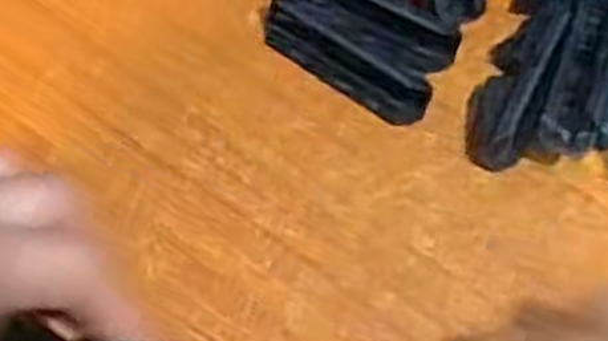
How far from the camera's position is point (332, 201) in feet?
1.251

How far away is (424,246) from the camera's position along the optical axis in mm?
371

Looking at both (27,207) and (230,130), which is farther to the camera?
(230,130)

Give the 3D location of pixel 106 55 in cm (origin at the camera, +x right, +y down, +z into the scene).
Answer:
(-7.8, -4.6, 41.2)

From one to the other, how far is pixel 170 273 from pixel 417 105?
4.44 inches

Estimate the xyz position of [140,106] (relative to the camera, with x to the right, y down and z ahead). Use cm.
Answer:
(-6.3, -2.5, 39.9)

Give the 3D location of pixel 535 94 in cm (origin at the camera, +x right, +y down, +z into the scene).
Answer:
(8.6, -2.8, 38.0)

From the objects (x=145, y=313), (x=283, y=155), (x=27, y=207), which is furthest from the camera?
(x=283, y=155)

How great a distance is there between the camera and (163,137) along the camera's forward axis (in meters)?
0.392

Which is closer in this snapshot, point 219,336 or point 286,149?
point 219,336

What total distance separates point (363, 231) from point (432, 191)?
1.23 inches

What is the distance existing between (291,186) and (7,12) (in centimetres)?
14.0

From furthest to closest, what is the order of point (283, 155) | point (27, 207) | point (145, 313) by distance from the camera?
point (283, 155), point (145, 313), point (27, 207)

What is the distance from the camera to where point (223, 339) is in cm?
35.2

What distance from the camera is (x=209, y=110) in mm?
398

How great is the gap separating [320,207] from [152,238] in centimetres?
6.2

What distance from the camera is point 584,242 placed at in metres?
0.372

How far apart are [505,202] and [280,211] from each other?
0.084m

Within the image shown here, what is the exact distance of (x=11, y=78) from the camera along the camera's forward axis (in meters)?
0.406

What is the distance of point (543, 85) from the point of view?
382mm

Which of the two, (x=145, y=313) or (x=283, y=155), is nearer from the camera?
(x=145, y=313)

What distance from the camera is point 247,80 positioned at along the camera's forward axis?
0.405 m
